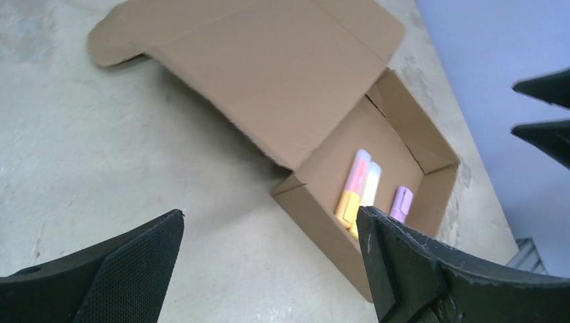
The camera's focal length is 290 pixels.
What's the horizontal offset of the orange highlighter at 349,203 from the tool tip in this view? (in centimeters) Right: 8.2 cm.
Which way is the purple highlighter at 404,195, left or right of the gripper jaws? Right.
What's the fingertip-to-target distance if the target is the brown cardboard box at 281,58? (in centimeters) 24.3 cm.
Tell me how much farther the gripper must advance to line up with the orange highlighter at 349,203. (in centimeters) 12.1 cm.
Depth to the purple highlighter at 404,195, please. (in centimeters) 42.1 cm.
